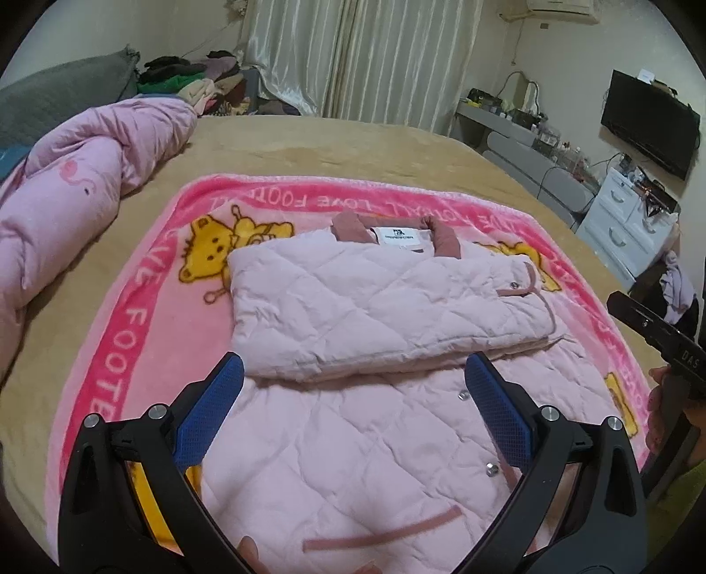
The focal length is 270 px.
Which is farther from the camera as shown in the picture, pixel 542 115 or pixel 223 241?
pixel 542 115

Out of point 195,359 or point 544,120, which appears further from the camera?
point 544,120

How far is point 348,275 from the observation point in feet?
1.041

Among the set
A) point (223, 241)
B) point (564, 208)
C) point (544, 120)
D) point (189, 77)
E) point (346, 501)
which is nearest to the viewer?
point (346, 501)

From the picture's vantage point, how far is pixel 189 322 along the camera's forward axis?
0.325 metres

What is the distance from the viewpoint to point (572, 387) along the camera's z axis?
28.0 centimetres

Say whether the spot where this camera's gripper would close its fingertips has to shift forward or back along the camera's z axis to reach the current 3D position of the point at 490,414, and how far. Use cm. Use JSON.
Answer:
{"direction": "back", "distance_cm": 4.7}

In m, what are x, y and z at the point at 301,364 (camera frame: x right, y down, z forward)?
(-0.048, 0.079, 0.246)

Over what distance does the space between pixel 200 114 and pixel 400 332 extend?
1.741 metres

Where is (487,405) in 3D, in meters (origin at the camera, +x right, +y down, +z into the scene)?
(0.052, 0.047, 0.087)

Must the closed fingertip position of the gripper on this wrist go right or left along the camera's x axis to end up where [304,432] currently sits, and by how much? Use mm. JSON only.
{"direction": "left", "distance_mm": 45}

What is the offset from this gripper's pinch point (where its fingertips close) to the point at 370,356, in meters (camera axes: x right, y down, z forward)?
(0.018, 0.036, 0.121)

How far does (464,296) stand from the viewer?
33.3 cm

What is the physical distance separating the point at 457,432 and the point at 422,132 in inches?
63.01

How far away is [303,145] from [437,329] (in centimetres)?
88.2

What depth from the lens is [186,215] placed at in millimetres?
475

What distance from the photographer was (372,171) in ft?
2.565

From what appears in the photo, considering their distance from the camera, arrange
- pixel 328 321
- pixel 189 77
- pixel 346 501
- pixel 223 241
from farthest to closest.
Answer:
pixel 189 77, pixel 223 241, pixel 328 321, pixel 346 501

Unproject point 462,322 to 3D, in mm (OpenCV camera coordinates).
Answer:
(126, 47, 291)

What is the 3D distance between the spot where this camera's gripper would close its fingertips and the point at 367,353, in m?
0.126

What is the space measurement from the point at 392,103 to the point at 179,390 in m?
2.760

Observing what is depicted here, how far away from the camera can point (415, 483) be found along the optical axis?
194 mm

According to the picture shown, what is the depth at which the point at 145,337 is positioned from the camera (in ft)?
0.953

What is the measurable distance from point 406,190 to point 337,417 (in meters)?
0.591

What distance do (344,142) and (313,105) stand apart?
1.471m

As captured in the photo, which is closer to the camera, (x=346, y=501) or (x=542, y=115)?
(x=346, y=501)

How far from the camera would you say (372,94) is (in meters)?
2.111
